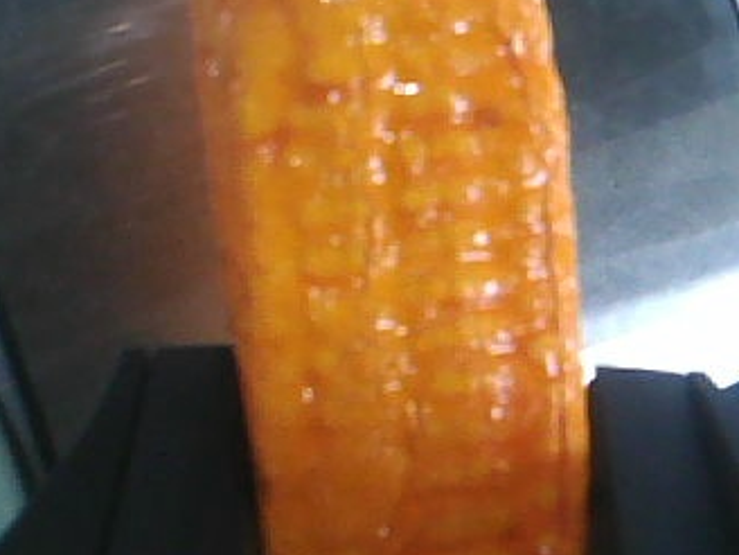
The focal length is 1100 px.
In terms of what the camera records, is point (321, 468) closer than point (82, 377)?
Yes

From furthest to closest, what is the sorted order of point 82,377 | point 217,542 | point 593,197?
1. point 593,197
2. point 82,377
3. point 217,542

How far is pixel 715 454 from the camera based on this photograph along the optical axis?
0.315 ft

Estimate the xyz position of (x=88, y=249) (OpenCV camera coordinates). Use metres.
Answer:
(-0.040, -0.004, 0.162)

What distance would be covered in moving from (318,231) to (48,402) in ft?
0.265

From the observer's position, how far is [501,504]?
0.096 m

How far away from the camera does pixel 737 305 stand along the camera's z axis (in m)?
0.194

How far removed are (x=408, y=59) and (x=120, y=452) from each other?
1.63 inches

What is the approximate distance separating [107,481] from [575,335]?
0.042 meters

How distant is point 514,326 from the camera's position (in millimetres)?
95

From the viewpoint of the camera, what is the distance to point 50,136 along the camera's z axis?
0.527ft

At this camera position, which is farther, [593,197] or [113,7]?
[593,197]

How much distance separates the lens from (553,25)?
0.186 meters

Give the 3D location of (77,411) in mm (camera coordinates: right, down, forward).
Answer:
(-41, 19, 160)

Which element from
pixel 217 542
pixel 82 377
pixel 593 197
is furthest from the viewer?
pixel 593 197

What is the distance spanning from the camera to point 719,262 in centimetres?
19.3

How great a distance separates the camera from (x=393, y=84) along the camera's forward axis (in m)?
0.093

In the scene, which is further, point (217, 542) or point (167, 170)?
point (167, 170)

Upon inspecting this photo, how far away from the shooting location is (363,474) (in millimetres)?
94

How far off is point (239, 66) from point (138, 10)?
7.8 centimetres

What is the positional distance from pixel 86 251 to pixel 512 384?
0.281 feet

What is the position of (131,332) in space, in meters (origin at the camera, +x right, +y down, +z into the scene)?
(-0.034, 0.008, 0.163)

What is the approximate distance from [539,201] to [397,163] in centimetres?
1.3
